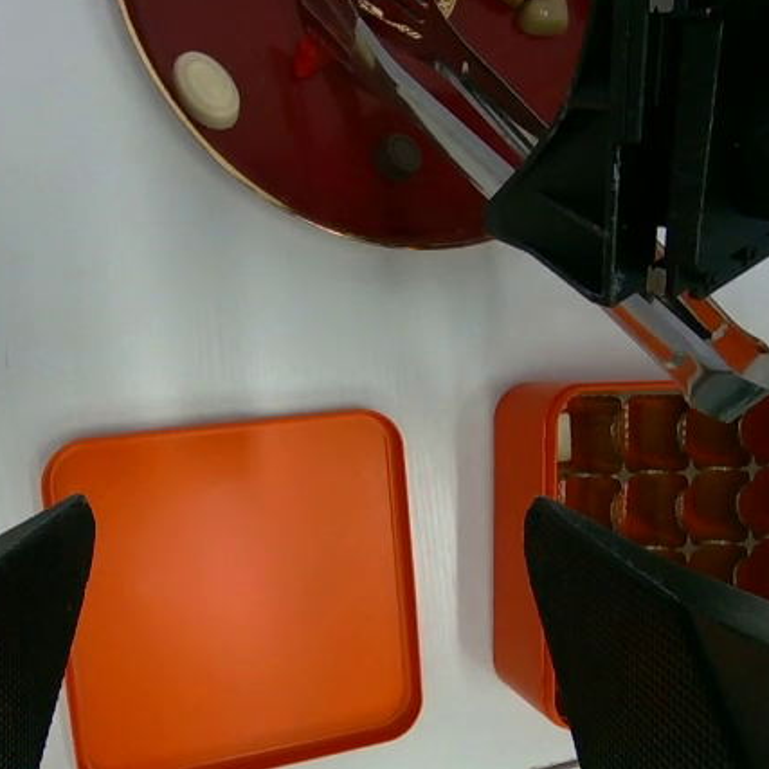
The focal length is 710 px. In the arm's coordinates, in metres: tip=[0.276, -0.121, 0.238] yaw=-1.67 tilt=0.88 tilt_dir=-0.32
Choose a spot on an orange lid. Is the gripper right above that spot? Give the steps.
Orange lid: pixel (247, 638)
Spot straight below the gripper: (204, 454)
Offset right in the image ≈ 0.022 m
Offset up in the image ≈ -0.099 m
Image right, in the arm's axes = (cos(yaw), sin(yaw)) = (cos(-1.67), sin(-1.67)) = (-0.099, -0.995)
Image up, in the arm's axes = (-sin(yaw), cos(yaw)) = (0.995, -0.099)
Move = offset right * image right + offset up * image up = 0.022 * (-0.099, -0.995) + (-0.099) * (0.995, -0.099) = (-0.101, -0.012) m
New position = tip + move = (0.276, -0.121) + (-0.101, -0.012) = (0.175, -0.133) m
Distance to move = sqrt((-0.101)^2 + (-0.012)^2) = 0.102 m
Lined up (within 0.02 m)? 0.102 >= 0.02, so no
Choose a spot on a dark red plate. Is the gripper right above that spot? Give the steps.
Dark red plate: pixel (305, 139)
Spot straight below the gripper: (204, 454)
Offset right in the image ≈ 0.051 m
Offset up in the image ≈ 0.162 m
Image right, in the arm's axes = (cos(yaw), sin(yaw)) = (cos(-1.67), sin(-1.67)) = (-0.099, -0.995)
Image up, in the arm's axes = (-sin(yaw), cos(yaw)) = (0.995, -0.099)
Move = offset right * image right + offset up * image up = 0.051 * (-0.099, -0.995) + 0.162 * (0.995, -0.099) = (0.156, -0.067) m
New position = tip + move = (0.276, -0.121) + (0.156, -0.067) = (0.432, -0.188) m
Distance to move = sqrt(0.156^2 + (-0.067)^2) = 0.170 m
Lined up (within 0.02 m)? 0.170 >= 0.02, so no
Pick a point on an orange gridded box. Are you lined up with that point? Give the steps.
Orange gridded box: pixel (728, 499)
Spot straight below the gripper: (204, 454)
Offset right in the image ≈ 0.289 m
Offset up in the image ≈ -0.029 m
Image right, in the arm's axes = (cos(yaw), sin(yaw)) = (cos(-1.67), sin(-1.67)) = (-0.099, -0.995)
Image up, in the arm's axes = (-sin(yaw), cos(yaw)) = (0.995, -0.099)
Move = offset right * image right + offset up * image up = 0.289 * (-0.099, -0.995) + (-0.029) * (0.995, -0.099) = (-0.057, -0.285) m
New position = tip + move = (0.276, -0.121) + (-0.057, -0.285) = (0.219, -0.406) m
Distance to move = sqrt((-0.057)^2 + (-0.285)^2) = 0.291 m
Lined up (within 0.02 m)? 0.291 >= 0.02, so no
